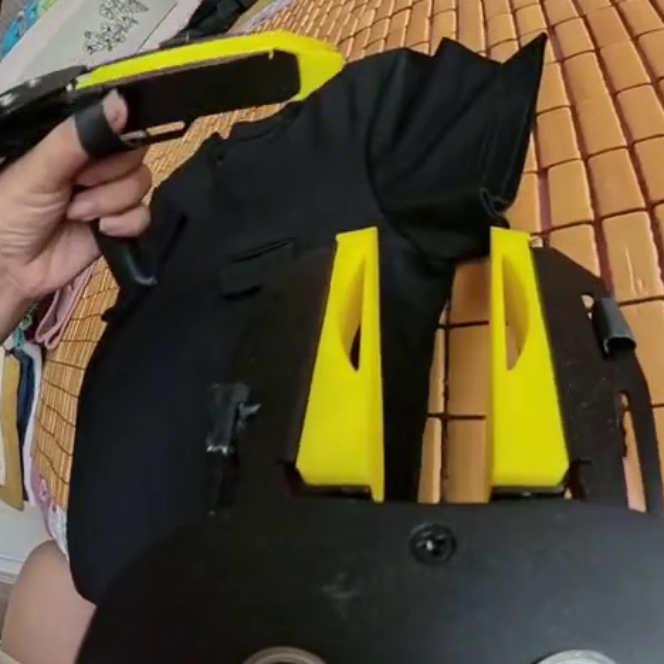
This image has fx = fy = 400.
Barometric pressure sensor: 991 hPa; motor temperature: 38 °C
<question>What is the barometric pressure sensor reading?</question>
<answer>The barometric pressure sensor reads 991 hPa.</answer>
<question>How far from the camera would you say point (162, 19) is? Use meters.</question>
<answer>1.418 m.</answer>
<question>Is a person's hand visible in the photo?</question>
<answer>Yes, it is.</answer>
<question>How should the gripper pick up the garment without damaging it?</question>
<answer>Pinch an edge gently and lift slowly.</answer>
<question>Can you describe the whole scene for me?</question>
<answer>A black short-sleeved garment lies on an orange-brown mat made of small rectangular tiles. A gripper with yellow jaws reaches in from the bottom, and a hand on the left holds another black and yellow device. More fabric in various colors can be seen along the left side.</answer>
